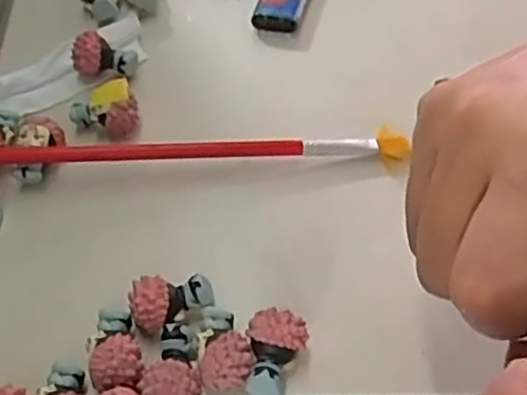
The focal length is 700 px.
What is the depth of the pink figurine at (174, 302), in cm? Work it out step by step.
Edge pixels: (128, 304), (213, 304)
Actual span ≈ 3.0 cm
Span in the image = 213 − 128 = 85 px
Depth = focal length × actual span / span in the image = 700 × 3.0 / 85 = 24.7 cm
